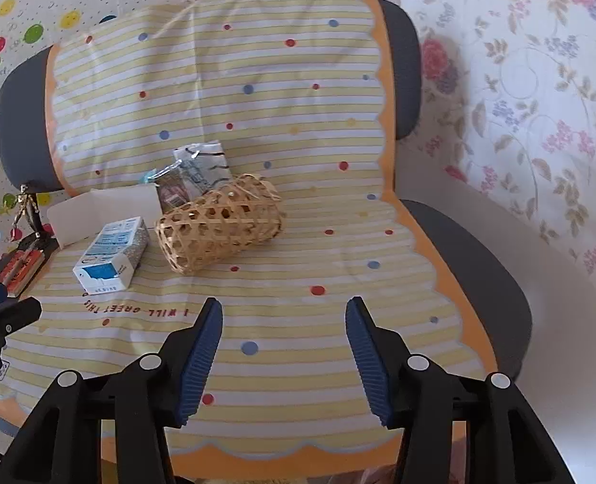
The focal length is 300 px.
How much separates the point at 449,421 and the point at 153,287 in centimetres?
31.9

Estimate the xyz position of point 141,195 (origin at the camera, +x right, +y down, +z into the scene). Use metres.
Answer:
(-0.237, -0.069, 0.400)

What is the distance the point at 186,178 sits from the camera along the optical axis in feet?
1.30

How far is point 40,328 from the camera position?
24.2cm

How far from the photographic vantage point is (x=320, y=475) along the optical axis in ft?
0.59

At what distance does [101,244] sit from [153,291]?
0.338ft

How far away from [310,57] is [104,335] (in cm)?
44.3

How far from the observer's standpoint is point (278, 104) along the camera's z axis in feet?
1.30

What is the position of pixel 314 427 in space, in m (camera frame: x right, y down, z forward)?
(0.014, 0.143, 0.194)

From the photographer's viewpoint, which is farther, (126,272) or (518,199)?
(518,199)

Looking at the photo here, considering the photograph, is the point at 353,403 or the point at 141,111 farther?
the point at 141,111

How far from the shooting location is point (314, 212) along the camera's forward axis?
0.44 meters

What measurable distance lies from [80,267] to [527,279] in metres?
0.78

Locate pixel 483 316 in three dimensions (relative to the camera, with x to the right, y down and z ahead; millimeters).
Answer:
(194, 79, 256)

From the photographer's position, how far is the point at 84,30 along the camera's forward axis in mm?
300

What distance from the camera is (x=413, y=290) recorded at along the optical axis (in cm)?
30.0

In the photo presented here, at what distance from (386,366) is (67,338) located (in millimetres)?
321

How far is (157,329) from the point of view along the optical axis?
0.25 meters

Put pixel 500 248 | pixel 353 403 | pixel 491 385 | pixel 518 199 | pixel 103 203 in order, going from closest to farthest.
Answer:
1. pixel 491 385
2. pixel 353 403
3. pixel 103 203
4. pixel 518 199
5. pixel 500 248

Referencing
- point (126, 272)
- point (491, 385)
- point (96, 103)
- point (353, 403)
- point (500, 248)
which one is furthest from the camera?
point (500, 248)

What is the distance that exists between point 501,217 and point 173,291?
0.64m

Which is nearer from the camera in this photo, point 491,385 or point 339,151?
point 491,385

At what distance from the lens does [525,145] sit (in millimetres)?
428
